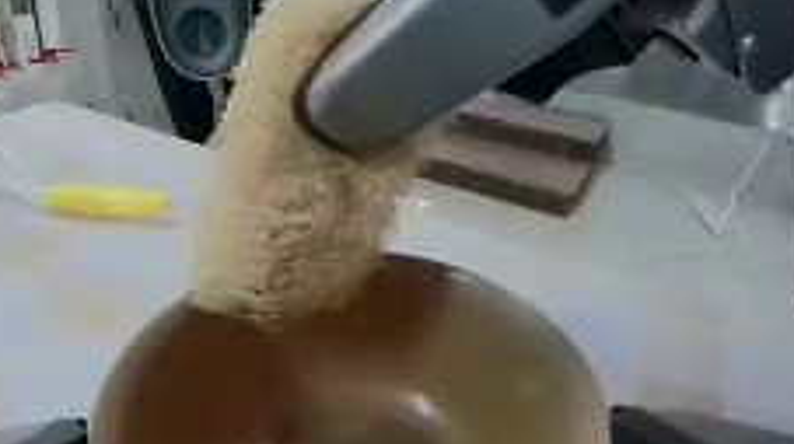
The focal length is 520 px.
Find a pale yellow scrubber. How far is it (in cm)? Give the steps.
Position in the image: (292, 232)
Edge pixels: (227, 123), (410, 181)
Span in the image = sqrt((410 - 227)^2 + (181 - 123)^2) = 192 px
Physical span ≈ 4.9 cm
Depth = focal length * physical span / span in the image = 520 * 4.9 / 192 = 13.3 cm
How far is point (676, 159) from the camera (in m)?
2.285
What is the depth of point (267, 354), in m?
0.148
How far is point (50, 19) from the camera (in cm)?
233.7
